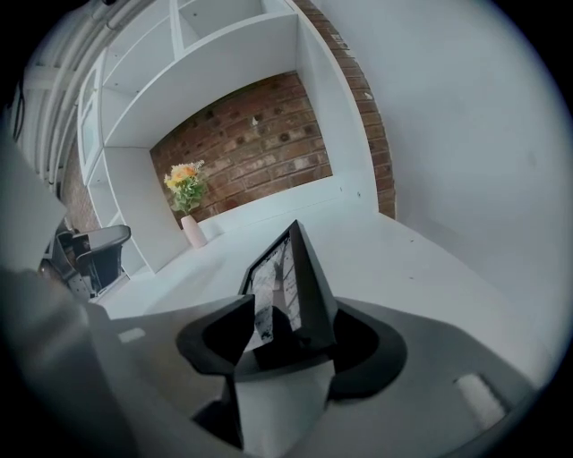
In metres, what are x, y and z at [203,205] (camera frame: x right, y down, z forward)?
(-0.397, -0.113, 0.577)

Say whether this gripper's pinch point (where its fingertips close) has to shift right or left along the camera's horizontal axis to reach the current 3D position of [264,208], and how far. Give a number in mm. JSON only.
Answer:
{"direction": "left", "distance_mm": 76}

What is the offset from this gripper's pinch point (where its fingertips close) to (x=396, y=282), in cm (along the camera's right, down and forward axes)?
(12.2, 0.3, 0.7)

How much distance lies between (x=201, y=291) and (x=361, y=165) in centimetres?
39.2

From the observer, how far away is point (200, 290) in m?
0.208

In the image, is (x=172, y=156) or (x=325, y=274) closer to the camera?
(x=325, y=274)

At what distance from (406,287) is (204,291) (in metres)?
0.287

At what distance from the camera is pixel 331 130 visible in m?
0.306

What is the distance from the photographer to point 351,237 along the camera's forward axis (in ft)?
0.710

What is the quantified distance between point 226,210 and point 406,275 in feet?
2.104

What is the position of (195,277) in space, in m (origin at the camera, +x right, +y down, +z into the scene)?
(-0.201, 0.107, 0.254)

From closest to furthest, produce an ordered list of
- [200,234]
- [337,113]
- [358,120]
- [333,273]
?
[333,273]
[358,120]
[337,113]
[200,234]

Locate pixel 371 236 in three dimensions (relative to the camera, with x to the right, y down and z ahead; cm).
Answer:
(13.7, 1.2, 19.9)

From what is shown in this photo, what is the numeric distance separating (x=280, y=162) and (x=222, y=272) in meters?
0.455

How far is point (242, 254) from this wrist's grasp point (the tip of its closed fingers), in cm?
20.5

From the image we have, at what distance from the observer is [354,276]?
5.62 inches

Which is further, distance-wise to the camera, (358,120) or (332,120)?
(332,120)

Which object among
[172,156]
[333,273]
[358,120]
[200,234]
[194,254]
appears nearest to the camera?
[333,273]

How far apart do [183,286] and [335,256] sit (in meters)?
0.308

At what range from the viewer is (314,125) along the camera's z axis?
1.476ft

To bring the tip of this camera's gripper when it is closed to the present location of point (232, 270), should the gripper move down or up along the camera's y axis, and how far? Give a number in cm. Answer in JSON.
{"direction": "down", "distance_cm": 2.6}

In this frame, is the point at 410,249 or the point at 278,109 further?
the point at 278,109

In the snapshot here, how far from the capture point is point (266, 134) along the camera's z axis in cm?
46.7

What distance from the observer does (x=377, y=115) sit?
1.354 ft

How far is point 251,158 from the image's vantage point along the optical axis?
50.3 centimetres

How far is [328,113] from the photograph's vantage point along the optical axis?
27.7 cm

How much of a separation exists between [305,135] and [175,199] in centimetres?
52.5
